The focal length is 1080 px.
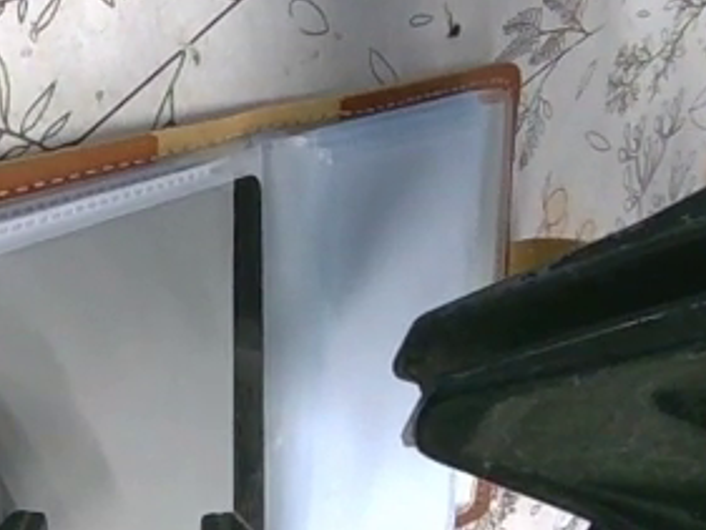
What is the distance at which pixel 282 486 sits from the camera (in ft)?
0.633

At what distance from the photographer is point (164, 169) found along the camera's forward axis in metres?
0.157

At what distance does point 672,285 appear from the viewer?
0.180 meters

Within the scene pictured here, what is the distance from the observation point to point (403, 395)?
217 millimetres

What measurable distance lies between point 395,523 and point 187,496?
0.065m

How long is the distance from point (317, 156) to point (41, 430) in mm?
66

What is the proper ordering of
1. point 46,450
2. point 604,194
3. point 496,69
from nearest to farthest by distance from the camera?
point 46,450 → point 496,69 → point 604,194

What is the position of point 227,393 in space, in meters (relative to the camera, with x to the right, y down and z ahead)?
(-0.021, 0.021, 0.176)

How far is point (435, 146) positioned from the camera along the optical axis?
0.210 metres

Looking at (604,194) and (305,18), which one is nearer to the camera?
(305,18)

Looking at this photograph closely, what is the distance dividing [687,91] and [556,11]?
0.079m

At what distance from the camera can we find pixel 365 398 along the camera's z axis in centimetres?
20.8

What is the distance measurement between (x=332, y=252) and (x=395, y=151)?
0.022 m

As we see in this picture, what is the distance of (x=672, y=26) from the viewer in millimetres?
302

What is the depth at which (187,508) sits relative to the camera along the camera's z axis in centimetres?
17.4

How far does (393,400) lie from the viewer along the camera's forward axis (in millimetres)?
215

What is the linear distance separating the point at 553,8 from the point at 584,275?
9.4 centimetres

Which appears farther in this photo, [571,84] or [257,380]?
[571,84]

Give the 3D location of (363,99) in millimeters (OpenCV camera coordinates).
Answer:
(1, -29, 201)

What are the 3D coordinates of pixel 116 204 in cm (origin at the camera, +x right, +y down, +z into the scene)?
(-3.3, -0.8, 14.9)

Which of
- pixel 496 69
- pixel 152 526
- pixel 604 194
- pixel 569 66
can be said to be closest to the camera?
pixel 152 526

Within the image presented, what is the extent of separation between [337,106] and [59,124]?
60 millimetres

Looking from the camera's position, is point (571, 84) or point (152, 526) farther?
point (571, 84)
